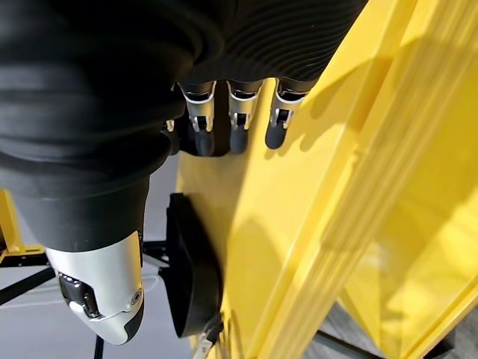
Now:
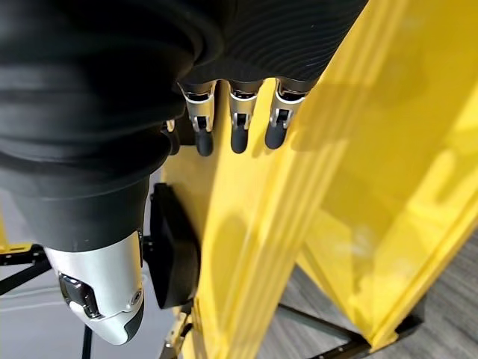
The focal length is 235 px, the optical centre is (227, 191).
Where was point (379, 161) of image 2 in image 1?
[415, 175]
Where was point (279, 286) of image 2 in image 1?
[315, 324]
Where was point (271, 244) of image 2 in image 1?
[313, 281]
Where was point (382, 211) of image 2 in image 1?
[416, 229]
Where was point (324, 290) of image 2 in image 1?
[346, 309]
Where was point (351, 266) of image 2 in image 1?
[378, 286]
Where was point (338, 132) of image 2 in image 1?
[406, 158]
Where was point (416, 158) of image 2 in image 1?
[458, 174]
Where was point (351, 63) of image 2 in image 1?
[433, 78]
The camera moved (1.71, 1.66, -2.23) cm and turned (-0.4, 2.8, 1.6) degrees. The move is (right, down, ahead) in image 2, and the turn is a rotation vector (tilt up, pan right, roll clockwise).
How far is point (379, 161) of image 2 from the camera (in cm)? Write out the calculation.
Match in image 1: (415, 175)
Lens distortion: small
Corrected for the turn = (415, 175) rotated by (0.4, -2.8, -1.6) degrees = (396, 169)
Parallax in x = 396 - 379 = 17 px
Pixels from centre = 396 - 227 = 169 px
Depth = (focal length · move right - pixels from centre · move ahead) / parallax = (235 · 1.71 - 169 · (-2.23)) / 17 = (401.85 - (-376.87)) / 17 = 778.72 / 17 = 45.8 cm
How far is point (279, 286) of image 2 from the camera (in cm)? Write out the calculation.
Match in image 1: (315, 324)
Lens distortion: small
Corrected for the turn = (315, 324) rotated by (0.4, -2.8, -1.6) degrees = (305, 317)
Parallax in y = 317 - 286 = 31 px
Pixels from centre = 317 - 191 = 126 px
Depth = (focal length · move down - pixels from centre · move ahead) / parallax = (235 · 1.66 - 126 · (-2.23)) / 31 = (390.1 - (-280.98)) / 31 = 671.08 / 31 = 21.6 cm
